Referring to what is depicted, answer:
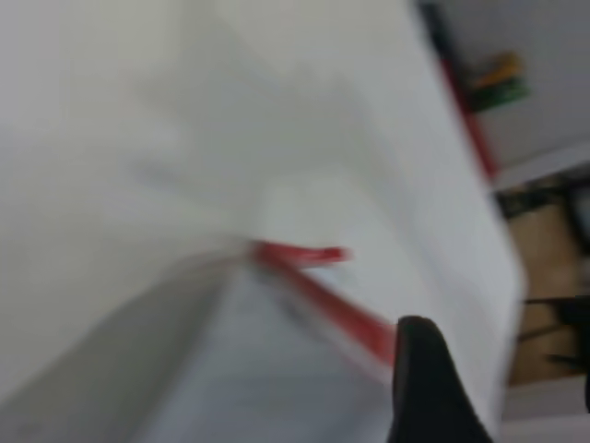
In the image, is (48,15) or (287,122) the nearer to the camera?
(48,15)

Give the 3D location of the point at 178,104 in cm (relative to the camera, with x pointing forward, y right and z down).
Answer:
(33.7, -7.3, -7.4)

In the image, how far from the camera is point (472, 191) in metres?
0.732

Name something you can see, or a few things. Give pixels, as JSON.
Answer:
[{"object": "wooden floor", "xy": [544, 278]}]

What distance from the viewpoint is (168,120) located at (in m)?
0.328

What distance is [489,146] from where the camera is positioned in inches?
64.19

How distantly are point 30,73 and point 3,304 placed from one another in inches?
4.32

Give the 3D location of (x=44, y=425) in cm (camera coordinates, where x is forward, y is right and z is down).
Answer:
(22.7, -10.2, 7.8)

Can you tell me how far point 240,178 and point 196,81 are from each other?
0.216 feet

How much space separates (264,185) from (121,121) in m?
0.110

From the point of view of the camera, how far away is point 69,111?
0.278 metres

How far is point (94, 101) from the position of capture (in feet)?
0.956

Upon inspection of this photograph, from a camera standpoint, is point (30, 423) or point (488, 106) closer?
point (30, 423)

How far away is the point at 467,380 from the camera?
55.2cm

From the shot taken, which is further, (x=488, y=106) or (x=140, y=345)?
(x=488, y=106)

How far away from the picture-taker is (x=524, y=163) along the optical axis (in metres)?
1.618

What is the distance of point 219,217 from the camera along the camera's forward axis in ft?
1.116

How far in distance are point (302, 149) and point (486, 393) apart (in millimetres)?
335
